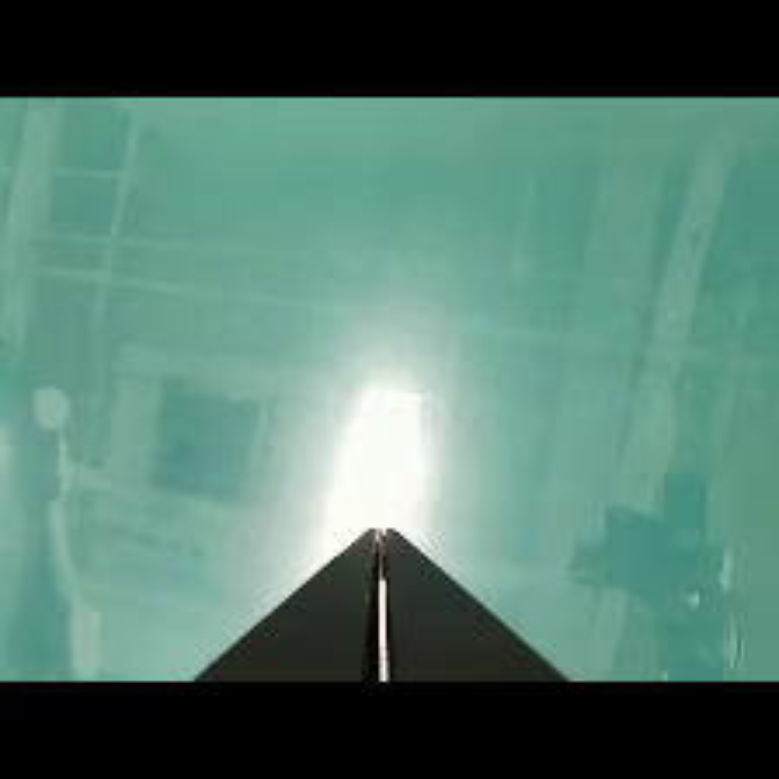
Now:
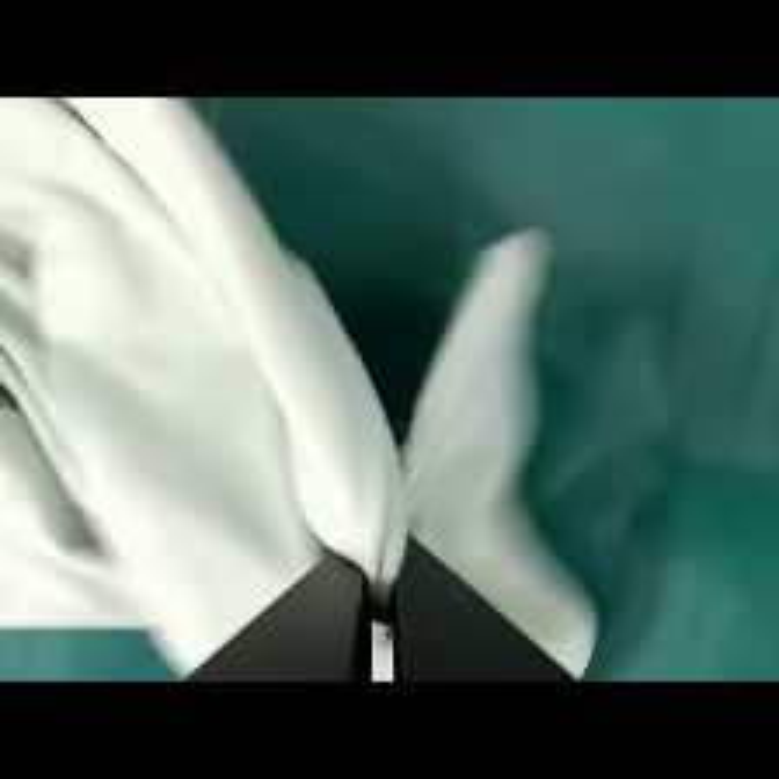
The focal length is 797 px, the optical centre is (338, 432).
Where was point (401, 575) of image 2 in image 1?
on the gripper
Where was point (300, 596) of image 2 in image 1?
on the gripper
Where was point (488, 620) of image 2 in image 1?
on the gripper
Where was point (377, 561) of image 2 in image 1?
moved
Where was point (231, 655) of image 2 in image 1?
on the gripper
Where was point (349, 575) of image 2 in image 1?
on the gripper
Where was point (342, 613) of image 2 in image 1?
on the gripper
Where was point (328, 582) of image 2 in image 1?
on the gripper
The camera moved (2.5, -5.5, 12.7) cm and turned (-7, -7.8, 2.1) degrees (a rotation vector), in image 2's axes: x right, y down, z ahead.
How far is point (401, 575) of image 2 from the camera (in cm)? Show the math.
Same point in image 1: it moves with the camera, so can't triangulate
Depth by eye ≈ 13.8 cm
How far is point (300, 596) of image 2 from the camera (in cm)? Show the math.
Same point in image 1: it moves with the camera, so can't triangulate
Depth by eye ≈ 13.1 cm
